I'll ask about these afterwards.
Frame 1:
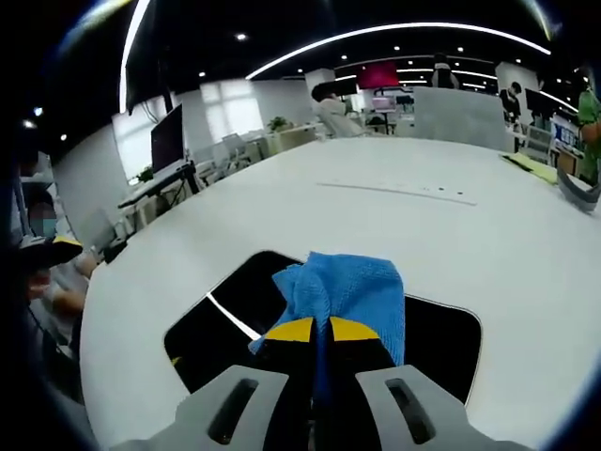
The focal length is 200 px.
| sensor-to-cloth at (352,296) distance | 0.4 feet. |
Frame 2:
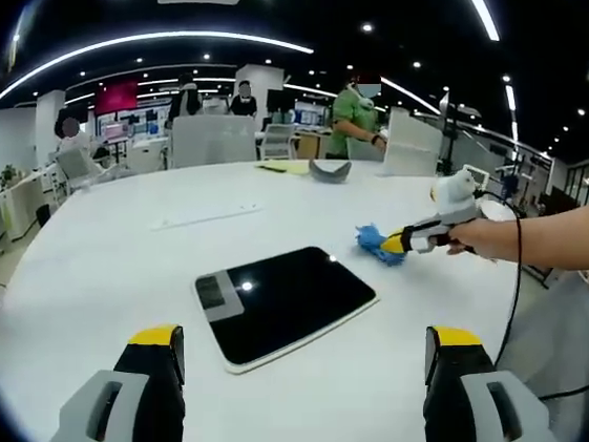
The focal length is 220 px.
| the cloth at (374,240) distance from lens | 1.3 feet. |
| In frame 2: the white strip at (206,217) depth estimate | 1.6 feet. |
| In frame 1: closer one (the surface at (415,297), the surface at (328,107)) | The surface at (415,297). |
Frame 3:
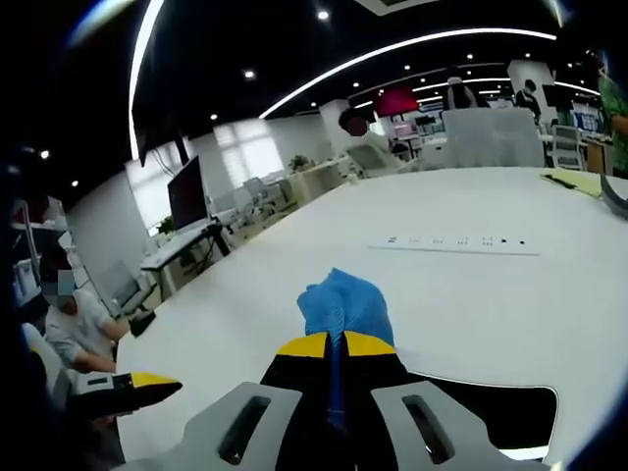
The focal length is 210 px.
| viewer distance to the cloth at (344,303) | 0.4 feet. |
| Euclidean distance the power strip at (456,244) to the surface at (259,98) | 16.6 feet. |
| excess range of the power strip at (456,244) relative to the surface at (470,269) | 0.2 feet. |
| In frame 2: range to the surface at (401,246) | 1.1 feet. |
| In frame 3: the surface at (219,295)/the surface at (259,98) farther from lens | The surface at (259,98). |
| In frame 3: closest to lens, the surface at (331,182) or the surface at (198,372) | The surface at (198,372). |
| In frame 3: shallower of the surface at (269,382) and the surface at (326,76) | The surface at (269,382). |
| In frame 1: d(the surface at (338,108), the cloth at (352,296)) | 6.6 feet. |
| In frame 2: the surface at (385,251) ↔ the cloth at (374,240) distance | 0.1 feet. |
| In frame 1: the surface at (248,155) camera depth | 12.0 feet. |
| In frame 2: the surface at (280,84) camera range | 17.5 feet. |
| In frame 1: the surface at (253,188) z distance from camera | 1.5 feet. |
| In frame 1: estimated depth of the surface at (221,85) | 11.3 feet. |
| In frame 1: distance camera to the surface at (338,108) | 5.5 feet. |
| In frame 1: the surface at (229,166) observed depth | 11.7 feet. |
